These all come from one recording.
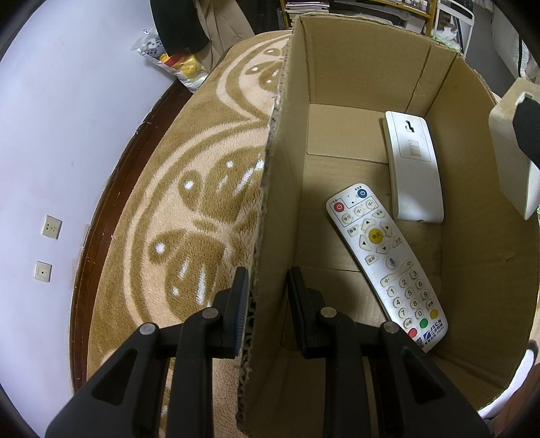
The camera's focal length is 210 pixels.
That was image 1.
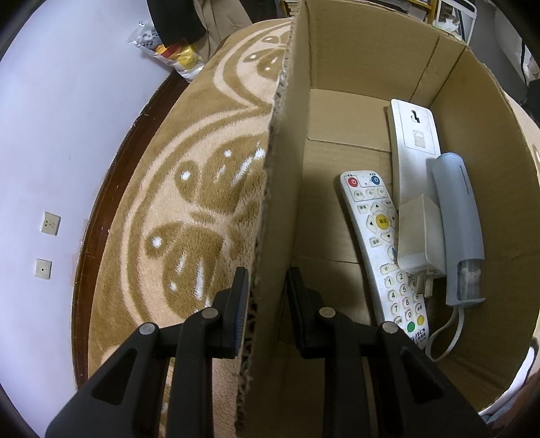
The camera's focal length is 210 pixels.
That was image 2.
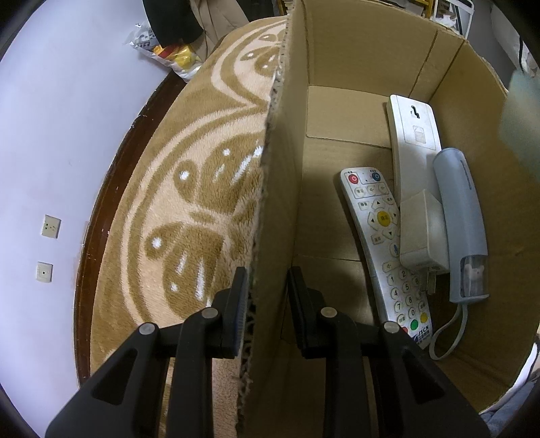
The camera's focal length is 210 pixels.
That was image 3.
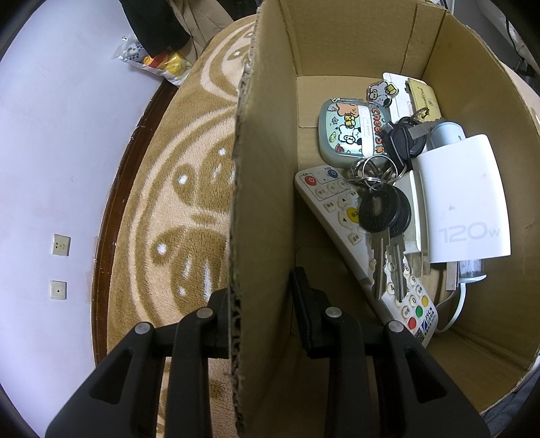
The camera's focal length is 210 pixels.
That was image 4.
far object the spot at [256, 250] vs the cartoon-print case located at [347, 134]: The cartoon-print case located at [347, 134].
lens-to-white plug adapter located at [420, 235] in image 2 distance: 10.1 centimetres.
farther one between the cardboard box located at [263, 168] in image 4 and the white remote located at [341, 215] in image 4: The white remote.
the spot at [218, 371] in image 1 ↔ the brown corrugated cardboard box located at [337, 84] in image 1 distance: 29.0 centimetres.
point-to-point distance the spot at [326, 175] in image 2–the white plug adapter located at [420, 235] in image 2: 8.6 centimetres.
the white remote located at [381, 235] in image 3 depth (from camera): 12.5 centimetres.
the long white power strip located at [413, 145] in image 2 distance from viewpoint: 13.6 centimetres.
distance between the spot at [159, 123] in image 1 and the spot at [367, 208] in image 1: 113.4 centimetres.
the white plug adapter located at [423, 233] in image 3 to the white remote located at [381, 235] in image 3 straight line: 3.1 centimetres.
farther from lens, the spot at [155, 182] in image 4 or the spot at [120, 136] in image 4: The spot at [120, 136] in image 4.
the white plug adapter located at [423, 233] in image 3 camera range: 9.8 centimetres.
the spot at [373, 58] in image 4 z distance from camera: 12.9 centimetres.
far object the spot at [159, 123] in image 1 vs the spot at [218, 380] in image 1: The spot at [159, 123] in image 1.
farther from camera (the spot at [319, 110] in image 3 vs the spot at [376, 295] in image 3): The spot at [319, 110] in image 3.
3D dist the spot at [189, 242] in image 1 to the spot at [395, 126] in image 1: 23.3 centimetres.
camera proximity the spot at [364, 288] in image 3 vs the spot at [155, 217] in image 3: The spot at [364, 288] in image 3.
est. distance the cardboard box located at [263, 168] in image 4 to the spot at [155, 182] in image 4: 20.3 centimetres.
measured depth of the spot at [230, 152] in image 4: 19.9 centimetres.
